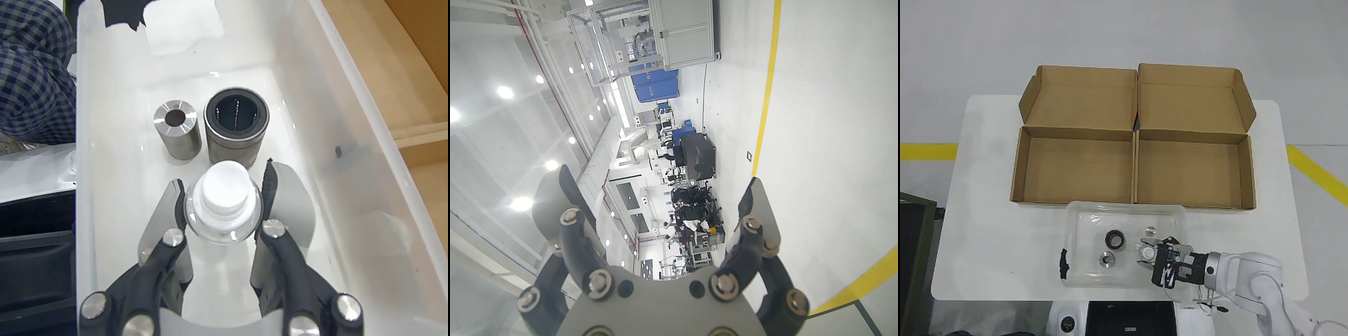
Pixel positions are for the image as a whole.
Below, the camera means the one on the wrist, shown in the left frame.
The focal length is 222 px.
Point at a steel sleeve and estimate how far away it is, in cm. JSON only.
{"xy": [176, 129], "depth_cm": 19.2}
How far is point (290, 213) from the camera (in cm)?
10.1
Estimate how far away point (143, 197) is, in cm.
22.6
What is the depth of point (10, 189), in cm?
45.2
